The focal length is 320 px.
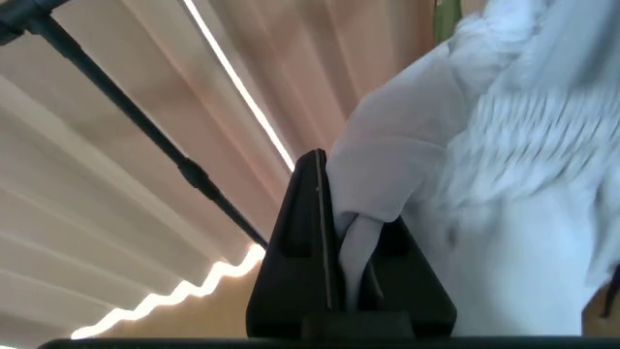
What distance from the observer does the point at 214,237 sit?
1.065 metres

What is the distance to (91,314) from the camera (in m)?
1.257

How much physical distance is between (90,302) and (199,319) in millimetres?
420

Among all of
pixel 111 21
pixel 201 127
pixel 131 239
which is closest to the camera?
pixel 111 21

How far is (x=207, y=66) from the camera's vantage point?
62.7cm

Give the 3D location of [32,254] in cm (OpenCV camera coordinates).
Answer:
(-82.3, 23.9, 93.0)

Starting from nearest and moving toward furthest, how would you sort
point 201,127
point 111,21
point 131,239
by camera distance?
point 111,21 < point 201,127 < point 131,239

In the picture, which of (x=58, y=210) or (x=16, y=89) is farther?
(x=58, y=210)

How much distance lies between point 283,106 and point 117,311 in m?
1.179

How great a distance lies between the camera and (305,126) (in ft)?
2.622

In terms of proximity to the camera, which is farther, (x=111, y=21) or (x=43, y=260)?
(x=43, y=260)

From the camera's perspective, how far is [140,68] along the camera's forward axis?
0.606m

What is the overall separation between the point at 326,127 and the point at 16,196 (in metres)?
0.784

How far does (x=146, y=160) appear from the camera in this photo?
76.8 cm

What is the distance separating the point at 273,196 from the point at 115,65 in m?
0.538

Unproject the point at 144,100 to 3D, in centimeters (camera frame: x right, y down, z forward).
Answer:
(-34.1, -15.5, 65.5)

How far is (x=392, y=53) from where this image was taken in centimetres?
72.3

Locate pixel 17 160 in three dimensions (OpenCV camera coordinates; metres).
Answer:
(-0.647, -0.031, 0.695)

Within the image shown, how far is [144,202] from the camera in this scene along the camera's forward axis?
87.2 centimetres

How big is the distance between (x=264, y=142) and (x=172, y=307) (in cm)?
88.6

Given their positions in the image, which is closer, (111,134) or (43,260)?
(111,134)

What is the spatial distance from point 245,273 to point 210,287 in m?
0.160

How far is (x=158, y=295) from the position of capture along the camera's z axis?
1271mm
